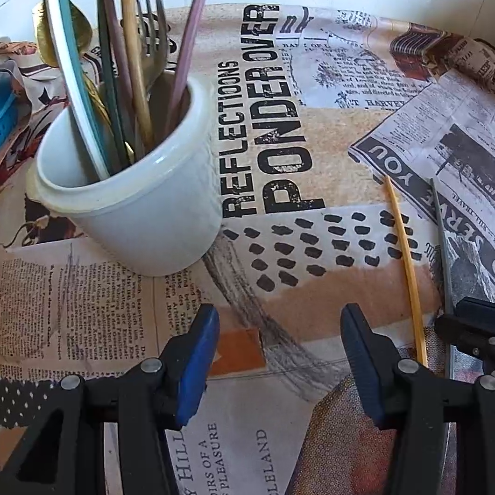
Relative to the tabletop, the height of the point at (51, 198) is 9 cm.
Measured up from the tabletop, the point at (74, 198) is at 9 cm.
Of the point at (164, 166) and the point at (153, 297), the point at (164, 166) is higher.
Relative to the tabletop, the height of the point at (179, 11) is 6 cm.
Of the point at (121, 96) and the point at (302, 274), the point at (121, 96) is higher.
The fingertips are 3 cm off the tabletop.
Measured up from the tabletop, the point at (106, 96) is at 9 cm.
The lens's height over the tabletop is 17 cm.
